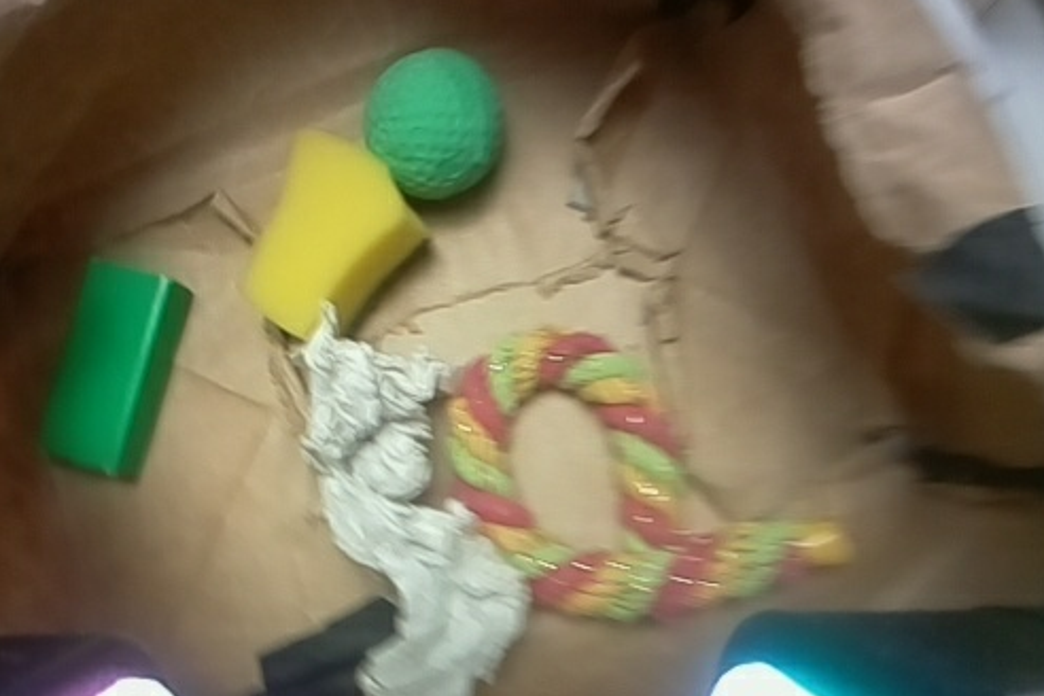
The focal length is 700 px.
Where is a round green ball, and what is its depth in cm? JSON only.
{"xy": [436, 124], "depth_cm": 18.8}
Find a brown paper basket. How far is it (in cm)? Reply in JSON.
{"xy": [796, 20], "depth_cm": 12.2}
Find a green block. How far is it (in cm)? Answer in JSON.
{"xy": [115, 370], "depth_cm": 20.9}
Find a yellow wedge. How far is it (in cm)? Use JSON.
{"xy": [332, 232], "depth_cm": 19.1}
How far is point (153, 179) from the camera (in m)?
0.221
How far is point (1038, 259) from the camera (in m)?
0.102
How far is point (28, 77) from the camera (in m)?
0.172
